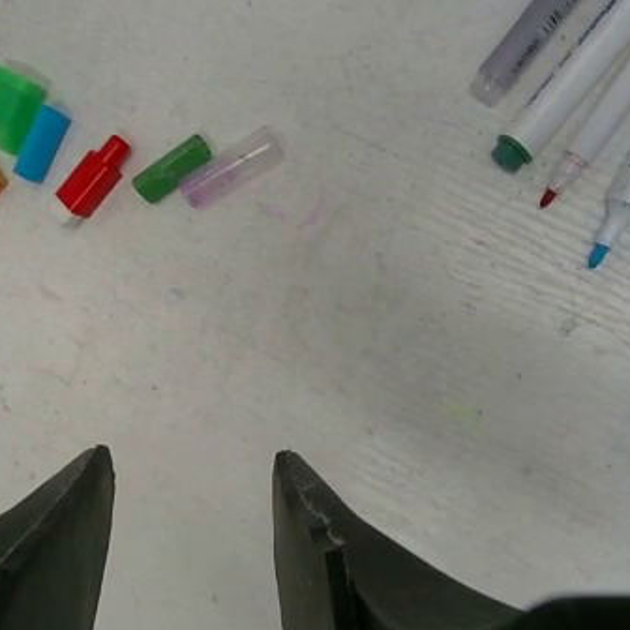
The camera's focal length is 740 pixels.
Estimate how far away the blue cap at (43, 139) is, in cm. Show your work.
Real size ≈ 3.1 cm
Edge pixels: (25, 179), (58, 109)
Size in pixels = sqrt((58 - 25)^2 + (179 - 109)^2) = 77 px
Depth = focal length * real size / size in pixels = 740 * 3.1 / 77 = 29.8 cm
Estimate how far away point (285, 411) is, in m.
0.28
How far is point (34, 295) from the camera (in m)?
0.31
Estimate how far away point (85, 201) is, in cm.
29.0
